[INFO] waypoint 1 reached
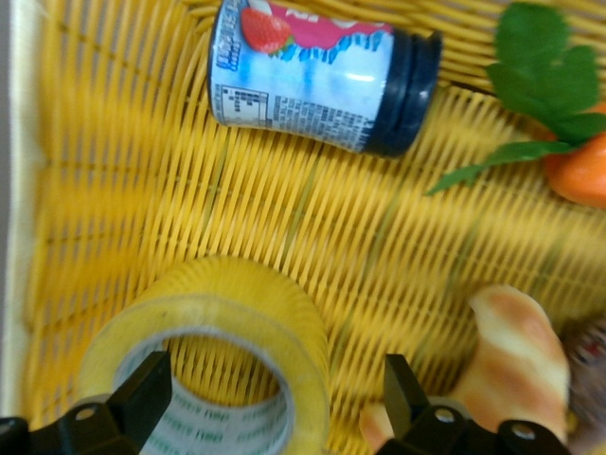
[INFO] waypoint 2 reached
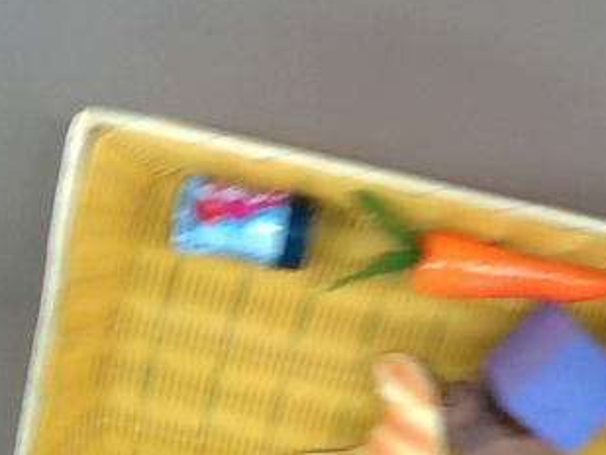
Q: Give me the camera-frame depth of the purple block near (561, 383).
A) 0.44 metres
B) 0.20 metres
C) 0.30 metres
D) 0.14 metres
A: A
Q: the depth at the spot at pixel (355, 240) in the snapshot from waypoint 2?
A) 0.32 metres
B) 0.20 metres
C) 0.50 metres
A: C
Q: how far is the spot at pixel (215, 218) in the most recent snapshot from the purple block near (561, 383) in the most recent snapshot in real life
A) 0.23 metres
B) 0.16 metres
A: A
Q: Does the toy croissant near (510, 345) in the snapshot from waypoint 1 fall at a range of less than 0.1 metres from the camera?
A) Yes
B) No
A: B
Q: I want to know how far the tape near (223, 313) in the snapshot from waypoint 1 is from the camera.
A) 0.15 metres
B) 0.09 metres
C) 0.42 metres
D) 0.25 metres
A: A
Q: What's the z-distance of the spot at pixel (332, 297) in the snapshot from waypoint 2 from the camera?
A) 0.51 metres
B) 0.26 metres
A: A
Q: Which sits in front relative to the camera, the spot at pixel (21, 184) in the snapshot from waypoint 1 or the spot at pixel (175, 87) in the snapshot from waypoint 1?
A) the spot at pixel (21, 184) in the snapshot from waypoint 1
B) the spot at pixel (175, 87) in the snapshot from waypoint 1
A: A
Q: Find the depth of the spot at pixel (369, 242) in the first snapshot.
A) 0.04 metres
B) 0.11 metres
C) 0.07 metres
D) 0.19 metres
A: D
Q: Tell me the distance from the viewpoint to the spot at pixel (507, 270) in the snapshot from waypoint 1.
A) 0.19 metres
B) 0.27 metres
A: A
